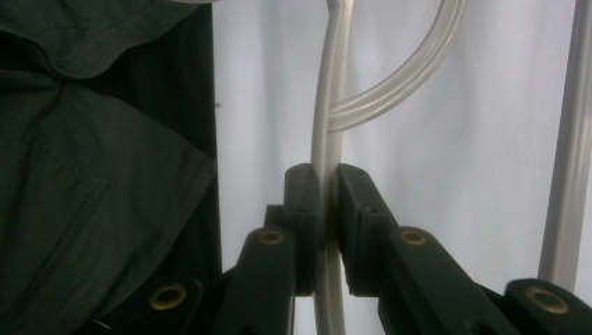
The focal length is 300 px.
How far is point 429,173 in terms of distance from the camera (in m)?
0.184

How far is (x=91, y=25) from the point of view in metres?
0.268

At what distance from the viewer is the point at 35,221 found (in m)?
0.222

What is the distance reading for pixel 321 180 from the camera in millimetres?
93

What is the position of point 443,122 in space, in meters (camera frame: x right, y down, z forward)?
(0.092, -0.028, 0.189)

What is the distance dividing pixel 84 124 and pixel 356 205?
0.822ft

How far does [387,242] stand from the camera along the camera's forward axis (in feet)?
0.228

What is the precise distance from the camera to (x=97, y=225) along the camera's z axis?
0.234 meters

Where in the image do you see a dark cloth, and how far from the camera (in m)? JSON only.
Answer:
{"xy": [105, 175], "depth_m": 0.239}

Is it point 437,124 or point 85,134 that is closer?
point 437,124

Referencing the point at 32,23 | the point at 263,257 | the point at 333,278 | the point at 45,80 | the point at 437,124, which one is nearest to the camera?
the point at 263,257

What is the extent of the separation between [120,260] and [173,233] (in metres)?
0.043

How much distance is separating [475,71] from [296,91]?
0.115 metres

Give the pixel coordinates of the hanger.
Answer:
(326, 105)

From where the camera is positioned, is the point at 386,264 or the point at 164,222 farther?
the point at 164,222

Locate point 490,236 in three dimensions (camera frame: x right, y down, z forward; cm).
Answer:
(11.5, 4.1, 17.8)

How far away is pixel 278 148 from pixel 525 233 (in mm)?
155

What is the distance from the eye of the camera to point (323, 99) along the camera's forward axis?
93 mm

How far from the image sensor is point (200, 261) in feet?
0.792
